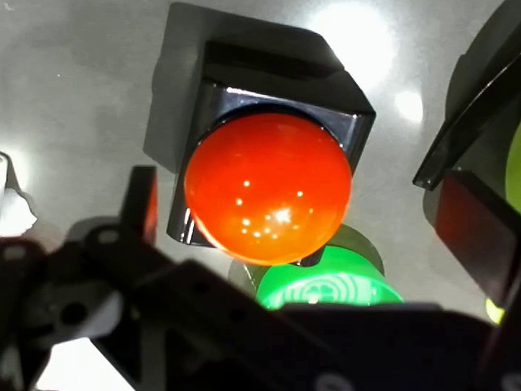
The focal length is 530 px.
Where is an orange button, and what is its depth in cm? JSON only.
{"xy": [269, 168], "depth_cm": 25.8}
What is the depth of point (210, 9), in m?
0.334
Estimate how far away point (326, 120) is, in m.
0.277
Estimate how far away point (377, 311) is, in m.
0.096
